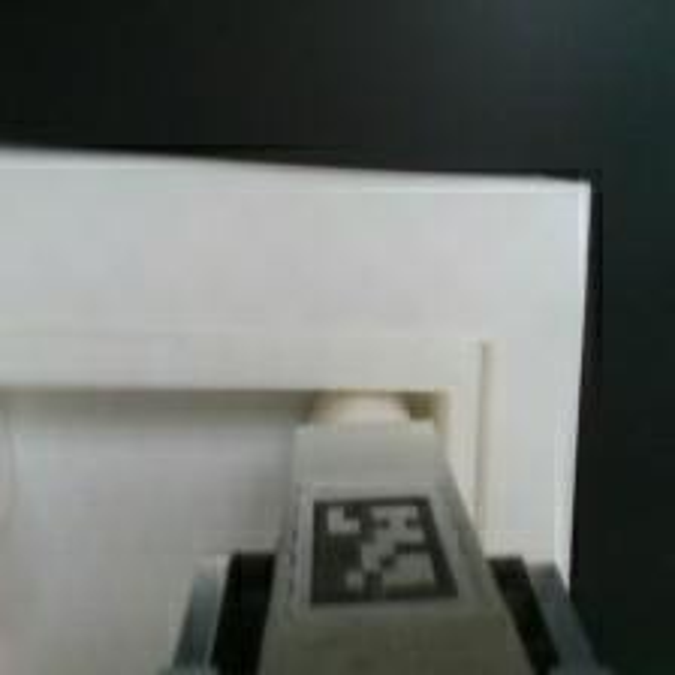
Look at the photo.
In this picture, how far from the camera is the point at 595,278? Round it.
~13 centimetres
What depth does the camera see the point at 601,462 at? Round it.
~14 centimetres
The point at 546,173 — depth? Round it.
~13 centimetres
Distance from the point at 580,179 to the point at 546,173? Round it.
~1 centimetre
